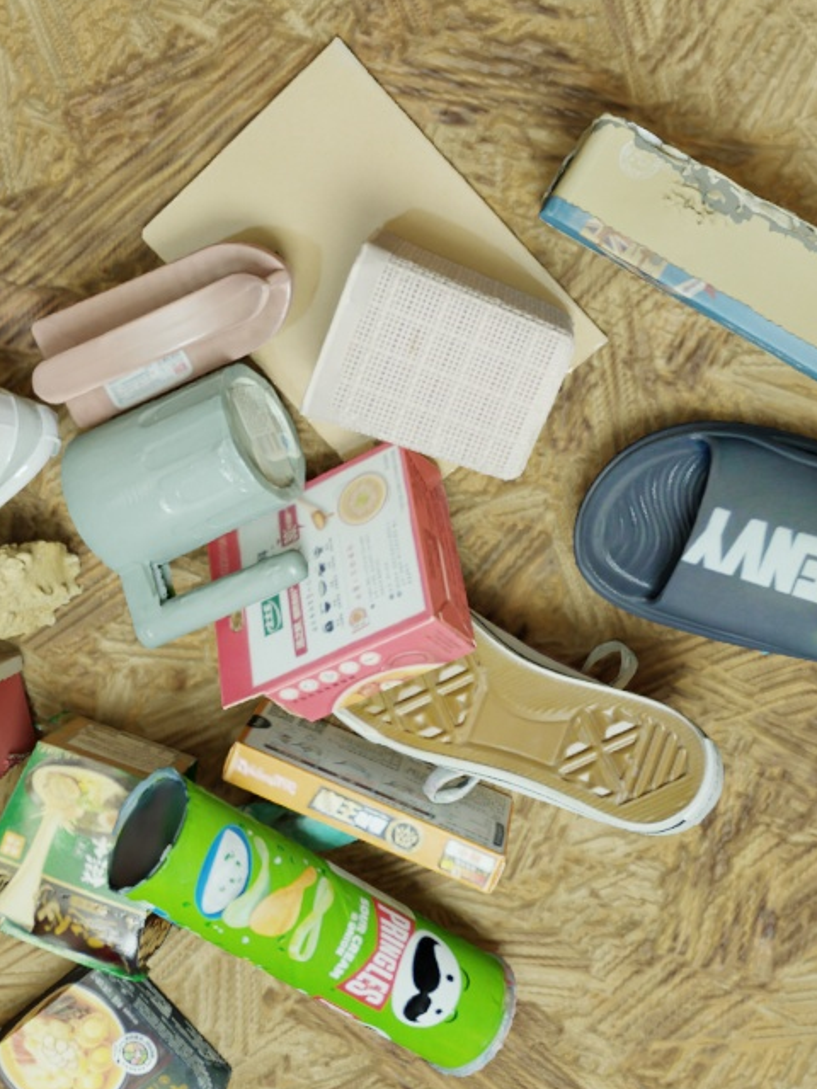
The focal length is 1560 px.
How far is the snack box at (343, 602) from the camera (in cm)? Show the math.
Opposite edges: (216, 641), (454, 535)
Actual size across the line of sight ≈ 13.5 cm
Size in pixels = √((454 − 216)² + (641 − 535)²) = 261 px
Depth = focal length × actual size ÷ size in pixels = 1560 × 13.5 ÷ 261 = 80.7 cm
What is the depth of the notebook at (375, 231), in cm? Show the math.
Opposite edges: (231, 140), (524, 468)
Actual size across the line of sight ≈ 23.1 cm
Size in pixels = √((524 − 231)² + (468 − 140)²) = 440 px
Depth = focal length × actual size ÷ size in pixels = 1560 × 23.1 ÷ 440 = 81.9 cm
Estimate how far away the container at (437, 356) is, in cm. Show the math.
Opposite edges: (330, 321), (552, 407)
Actual size across the line of sight ≈ 11.7 cm
Size in pixels = √((552 − 330)² + (407 − 321)²) = 238 px
Depth = focal length × actual size ÷ size in pixels = 1560 × 11.7 ÷ 238 = 76.7 cm
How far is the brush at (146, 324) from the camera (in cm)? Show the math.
Opposite edges: (31, 387), (289, 273)
Actual size across the line of sight ≈ 14.6 cm
Size in pixels = √((289 − 31)² + (387 − 273)²) = 282 px
Depth = focal length × actual size ÷ size in pixels = 1560 × 14.6 ÷ 282 = 80.8 cm
